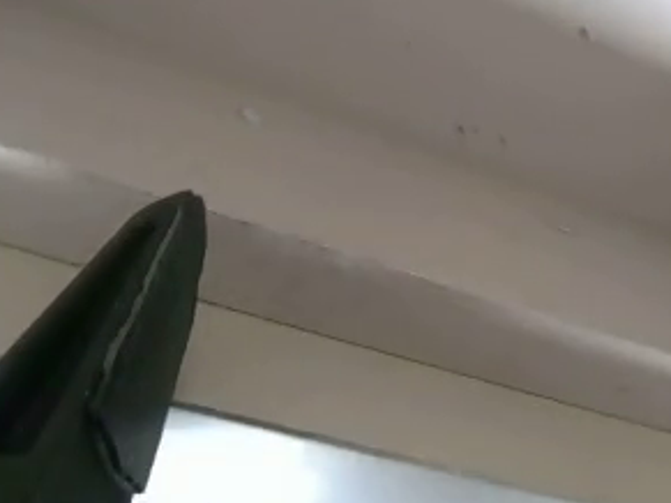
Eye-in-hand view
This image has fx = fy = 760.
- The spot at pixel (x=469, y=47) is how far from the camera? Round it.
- 26 centimetres
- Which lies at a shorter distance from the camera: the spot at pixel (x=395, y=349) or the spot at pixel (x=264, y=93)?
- the spot at pixel (x=395, y=349)
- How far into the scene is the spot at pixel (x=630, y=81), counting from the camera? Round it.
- 26 centimetres
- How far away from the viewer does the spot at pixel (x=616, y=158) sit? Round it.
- 28 centimetres
